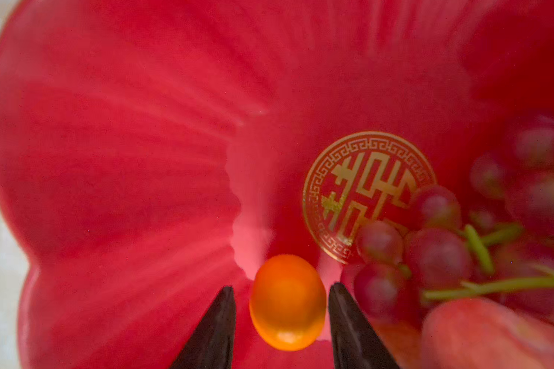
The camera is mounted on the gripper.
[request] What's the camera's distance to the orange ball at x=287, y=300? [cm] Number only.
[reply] 9.0
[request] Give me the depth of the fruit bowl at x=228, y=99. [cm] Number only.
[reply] 10.5
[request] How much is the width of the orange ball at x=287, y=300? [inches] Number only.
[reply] 1.1
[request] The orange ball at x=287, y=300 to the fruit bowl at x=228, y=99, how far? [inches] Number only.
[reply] 3.0
